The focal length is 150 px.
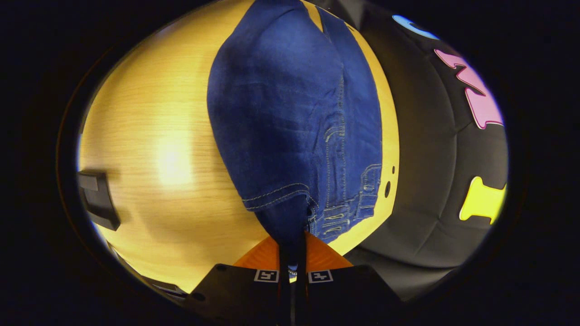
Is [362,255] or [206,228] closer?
[206,228]

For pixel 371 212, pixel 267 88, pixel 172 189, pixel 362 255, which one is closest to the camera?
pixel 172 189

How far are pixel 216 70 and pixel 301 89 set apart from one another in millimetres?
97

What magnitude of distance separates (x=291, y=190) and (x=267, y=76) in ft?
0.43

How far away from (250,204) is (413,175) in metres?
0.51

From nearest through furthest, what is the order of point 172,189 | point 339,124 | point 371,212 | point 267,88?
point 172,189 → point 267,88 → point 339,124 → point 371,212

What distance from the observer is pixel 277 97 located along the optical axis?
0.428 feet

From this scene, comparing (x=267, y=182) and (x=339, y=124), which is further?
(x=339, y=124)

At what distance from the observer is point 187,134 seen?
9.4 centimetres

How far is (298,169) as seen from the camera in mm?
144

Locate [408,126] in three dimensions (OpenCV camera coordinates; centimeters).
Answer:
(39.5, -15.4, 34.8)

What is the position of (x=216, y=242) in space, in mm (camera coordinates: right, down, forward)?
(-73, 84, 110)

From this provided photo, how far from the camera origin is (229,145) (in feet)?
0.36

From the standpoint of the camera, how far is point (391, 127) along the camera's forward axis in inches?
13.76

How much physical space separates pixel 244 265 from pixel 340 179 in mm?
166

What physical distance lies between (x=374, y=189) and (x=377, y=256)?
0.53 meters

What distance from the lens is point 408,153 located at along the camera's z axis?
1.218 feet

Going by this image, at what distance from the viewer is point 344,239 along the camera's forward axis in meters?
0.25

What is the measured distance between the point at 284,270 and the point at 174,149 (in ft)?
0.42

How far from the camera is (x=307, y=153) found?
15.5cm

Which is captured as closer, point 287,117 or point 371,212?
point 287,117

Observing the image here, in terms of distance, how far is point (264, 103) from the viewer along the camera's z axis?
0.12 meters

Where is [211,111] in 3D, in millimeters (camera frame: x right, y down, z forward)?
(-67, -53, 101)
